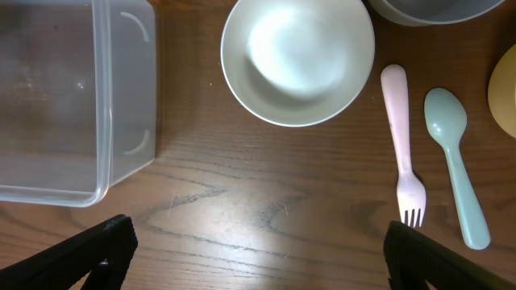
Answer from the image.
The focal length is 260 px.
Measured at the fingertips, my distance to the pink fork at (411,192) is 21.4 centimetres.
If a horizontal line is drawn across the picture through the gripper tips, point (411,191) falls above it.
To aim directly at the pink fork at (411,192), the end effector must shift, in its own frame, down.
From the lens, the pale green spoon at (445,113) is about 23.2 centimetres away.
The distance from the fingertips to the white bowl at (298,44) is 20.1 centimetres.
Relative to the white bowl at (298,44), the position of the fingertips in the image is lower.
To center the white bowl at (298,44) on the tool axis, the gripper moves 3.9 centimetres right and 5.4 centimetres up.
